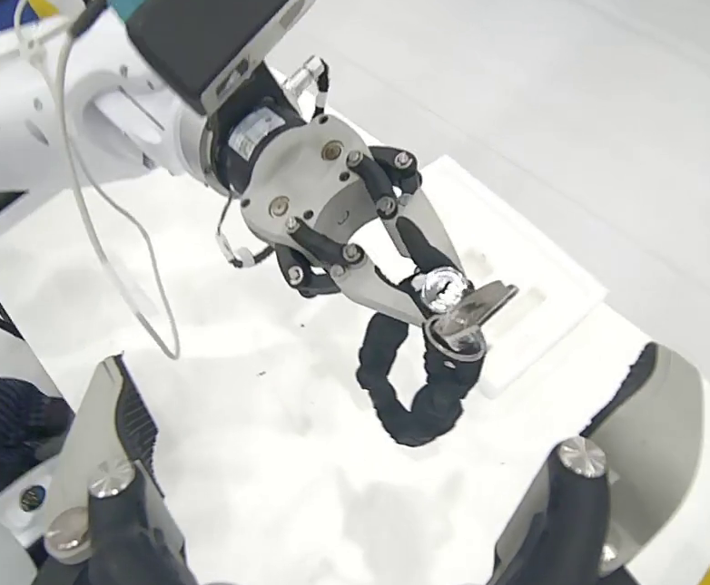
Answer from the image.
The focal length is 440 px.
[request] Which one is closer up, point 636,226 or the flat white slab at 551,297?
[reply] the flat white slab at 551,297
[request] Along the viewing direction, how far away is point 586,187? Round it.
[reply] 1.4 m
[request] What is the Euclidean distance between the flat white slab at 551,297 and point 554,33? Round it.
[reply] 1.7 m
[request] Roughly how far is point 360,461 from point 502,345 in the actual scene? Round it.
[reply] 0.2 m
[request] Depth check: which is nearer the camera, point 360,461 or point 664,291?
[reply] point 360,461
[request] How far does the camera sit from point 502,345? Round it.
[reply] 0.5 m
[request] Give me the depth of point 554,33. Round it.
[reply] 1.8 m
